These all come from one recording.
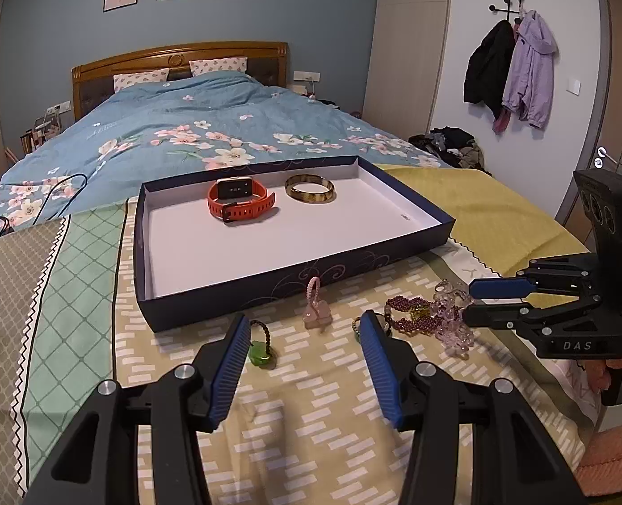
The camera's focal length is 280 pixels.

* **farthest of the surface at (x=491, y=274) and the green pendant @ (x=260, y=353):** The surface at (x=491, y=274).
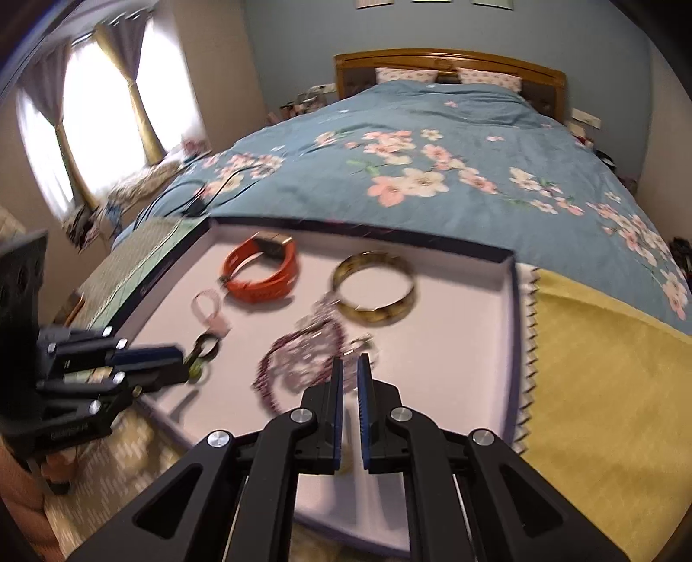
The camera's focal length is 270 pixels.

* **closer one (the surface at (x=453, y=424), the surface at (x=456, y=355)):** The surface at (x=453, y=424).
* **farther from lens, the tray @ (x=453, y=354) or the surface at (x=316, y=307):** The surface at (x=316, y=307).
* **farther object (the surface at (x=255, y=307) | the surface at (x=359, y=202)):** The surface at (x=359, y=202).
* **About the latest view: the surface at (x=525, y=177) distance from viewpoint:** 20.2 inches.
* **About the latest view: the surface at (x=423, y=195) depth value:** 15.8 inches.
